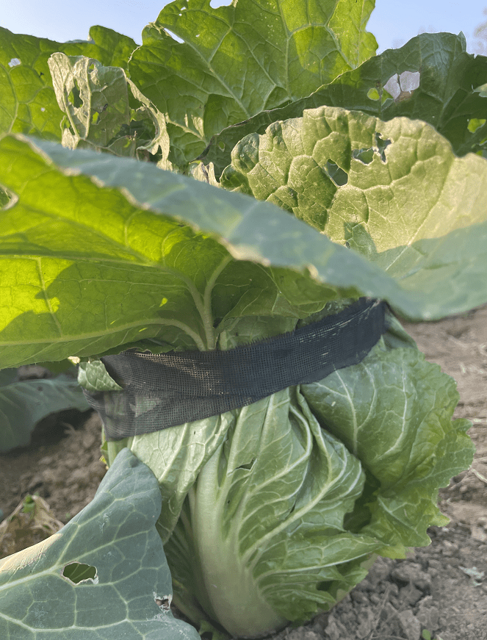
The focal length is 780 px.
Now determine: the point at (399, 99) or the point at (302, 257), which is farther from the camera? The point at (399, 99)
Looking at this photo, what's the depth of the black tape wrap? 48.2 centimetres
What depth would a depth sensor at the camera report for the point at (254, 20)? 48.8 centimetres
From this vantage point, how far off is the point at (352, 20)? 50.2 centimetres
Measure the black tape wrap @ (230, 372) to the point at (399, 99), straight line. 20.1 centimetres
The point at (352, 20) from the point at (302, 257), distance? 26.7 centimetres
